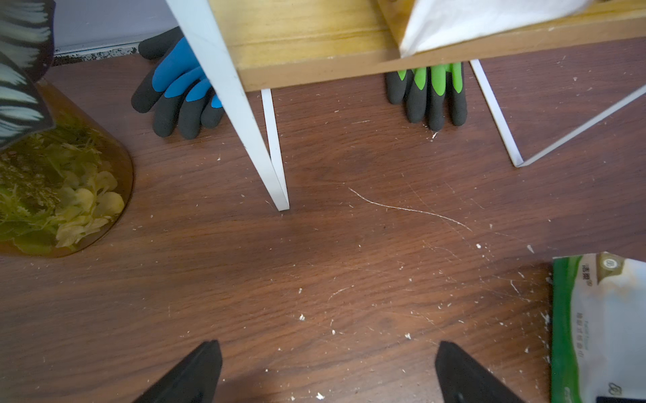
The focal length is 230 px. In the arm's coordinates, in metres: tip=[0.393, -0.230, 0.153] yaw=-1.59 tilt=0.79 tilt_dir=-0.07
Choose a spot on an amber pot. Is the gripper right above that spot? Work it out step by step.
Amber pot: pixel (63, 181)
Going straight down, the gripper lands at: (315, 319)
Gap right in the picture ≈ -0.214 m
Gap up in the picture ≈ 0.106 m
Picture right, in the arm's axes = (cos(yaw), sin(yaw)) = (cos(-1.59), sin(-1.59)) = (-0.019, -1.000)
Picture up, in the arm's axes = (-sin(yaw), cos(yaw)) = (1.000, -0.019)
Move = gap right × picture right + gap up × picture up = -0.214 × (-0.019, -1.000) + 0.106 × (1.000, -0.019) = (0.110, 0.212) m
New position = tip + move = (0.393, -0.230) + (0.110, 0.212) = (0.503, -0.018) m
Distance to move = √(0.110² + 0.212²) = 0.239 m
Lined up (within 0.02 m)? 0.239 ≥ 0.02, so no
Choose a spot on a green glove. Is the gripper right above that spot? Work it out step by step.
Green glove: pixel (428, 95)
Going straight down, the gripper lands at: (315, 319)
Gap right in the picture ≈ 0.133 m
Gap up in the picture ≈ 0.238 m
Picture right, in the arm's axes = (cos(yaw), sin(yaw)) = (cos(-1.59), sin(-1.59)) = (-0.019, -1.000)
Picture up, in the arm's axes = (-sin(yaw), cos(yaw)) = (1.000, -0.019)
Move = gap right × picture right + gap up × picture up = 0.133 × (-0.019, -1.000) + 0.238 × (1.000, -0.019) = (0.235, -0.138) m
New position = tip + move = (0.393, -0.230) + (0.235, -0.138) = (0.628, -0.368) m
Distance to move = √(0.235² + (-0.138)²) = 0.273 m
Lined up (within 0.02 m)? 0.273 ≥ 0.02, so no
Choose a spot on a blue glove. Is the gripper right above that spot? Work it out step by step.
Blue glove: pixel (179, 87)
Going straight down, the gripper lands at: (315, 319)
Gap right in the picture ≈ -0.156 m
Gap up in the picture ≈ 0.228 m
Picture right, in the arm's axes = (cos(yaw), sin(yaw)) = (cos(-1.59), sin(-1.59)) = (-0.019, -1.000)
Picture up, in the arm's axes = (-sin(yaw), cos(yaw)) = (1.000, -0.019)
Move = gap right × picture right + gap up × picture up = -0.156 × (-0.019, -1.000) + 0.228 × (1.000, -0.019) = (0.231, 0.152) m
New position = tip + move = (0.393, -0.230) + (0.231, 0.152) = (0.624, -0.078) m
Distance to move = √(0.231² + 0.152²) = 0.277 m
Lined up (within 0.02 m)? 0.277 ≥ 0.02, so no
